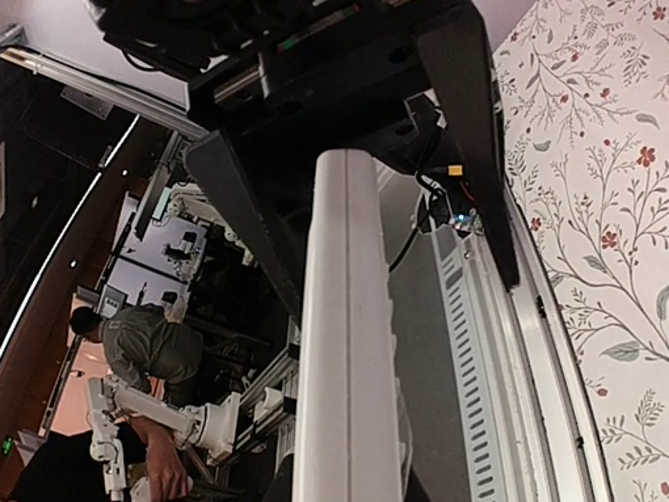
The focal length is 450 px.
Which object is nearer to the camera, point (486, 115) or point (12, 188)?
point (486, 115)

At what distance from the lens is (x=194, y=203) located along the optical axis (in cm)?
134.1

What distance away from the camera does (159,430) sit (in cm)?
87.7

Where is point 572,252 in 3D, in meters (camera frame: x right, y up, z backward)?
(0.203, -0.002, -0.345)

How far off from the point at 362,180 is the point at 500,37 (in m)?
0.649

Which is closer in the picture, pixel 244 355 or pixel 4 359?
pixel 244 355

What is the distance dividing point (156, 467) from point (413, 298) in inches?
25.65

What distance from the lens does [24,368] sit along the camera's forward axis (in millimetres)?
3728

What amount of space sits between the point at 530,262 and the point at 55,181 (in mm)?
5096

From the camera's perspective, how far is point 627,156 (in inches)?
12.49

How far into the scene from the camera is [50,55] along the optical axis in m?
0.636

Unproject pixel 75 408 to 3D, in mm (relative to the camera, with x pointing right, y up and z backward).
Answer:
(-1902, -1163, -2783)

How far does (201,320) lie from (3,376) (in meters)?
2.369

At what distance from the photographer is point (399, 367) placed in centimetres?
51.6

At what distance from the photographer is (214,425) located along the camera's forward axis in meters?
0.933

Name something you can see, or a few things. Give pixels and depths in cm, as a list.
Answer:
- white remote [352,388]: 7.0 cm

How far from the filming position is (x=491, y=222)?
11.7cm

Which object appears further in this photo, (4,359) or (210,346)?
(4,359)
